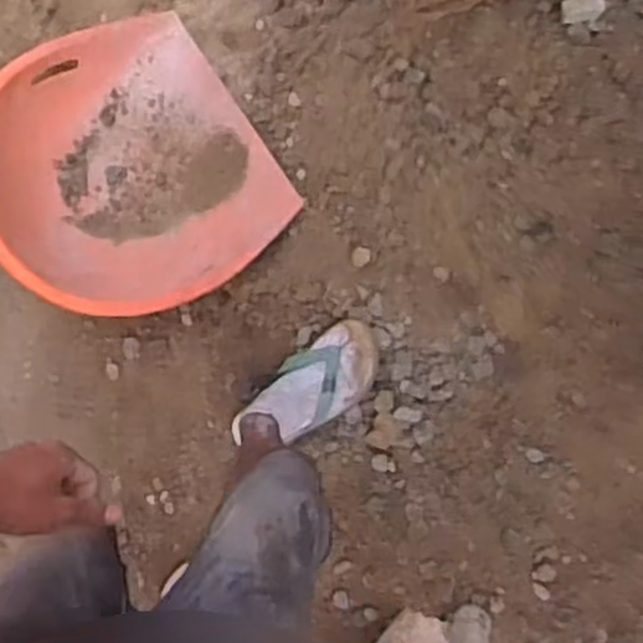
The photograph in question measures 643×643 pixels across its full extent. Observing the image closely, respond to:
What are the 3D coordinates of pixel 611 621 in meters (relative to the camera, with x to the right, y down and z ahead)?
(0.426, 0.442, 1.320)

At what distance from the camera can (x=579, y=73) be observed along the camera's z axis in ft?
4.18

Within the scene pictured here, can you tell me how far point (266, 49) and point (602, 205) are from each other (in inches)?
21.91

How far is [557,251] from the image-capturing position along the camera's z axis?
135.1 centimetres

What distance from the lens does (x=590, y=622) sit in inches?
51.87

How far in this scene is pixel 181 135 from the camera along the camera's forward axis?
4.458ft

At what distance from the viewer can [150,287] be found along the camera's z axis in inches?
51.63

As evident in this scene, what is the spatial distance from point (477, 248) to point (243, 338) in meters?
0.38

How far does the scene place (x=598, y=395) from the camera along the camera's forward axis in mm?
1343

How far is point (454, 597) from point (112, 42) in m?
0.98

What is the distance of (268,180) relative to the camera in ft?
4.35

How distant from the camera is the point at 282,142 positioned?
1.36 m

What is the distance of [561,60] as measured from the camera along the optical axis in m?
1.27

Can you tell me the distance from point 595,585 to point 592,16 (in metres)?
0.81

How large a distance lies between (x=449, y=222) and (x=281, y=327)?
30.4 centimetres

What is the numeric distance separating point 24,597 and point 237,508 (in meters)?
0.21

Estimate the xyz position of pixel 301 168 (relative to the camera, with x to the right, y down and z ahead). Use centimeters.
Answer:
(-3.3, -23.7, 134.9)

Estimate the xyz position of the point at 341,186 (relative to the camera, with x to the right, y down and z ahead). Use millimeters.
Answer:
(30, -205, 1332)
